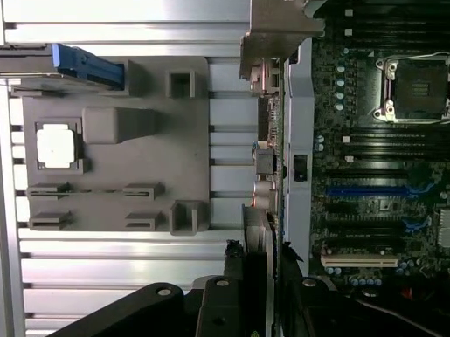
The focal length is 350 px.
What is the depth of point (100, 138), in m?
0.263
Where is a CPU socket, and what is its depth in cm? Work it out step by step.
Position in the image: (420, 84)
Opposite edges: (417, 56), (417, 123)
Apparent span = 123 - 56 = 67 px
Real span ≈ 7.4 cm
Depth = focal length · real span / apparent span = 350 · 7.4 / 67 = 38.7 cm
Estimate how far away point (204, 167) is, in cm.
40.7
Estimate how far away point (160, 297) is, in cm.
9.5
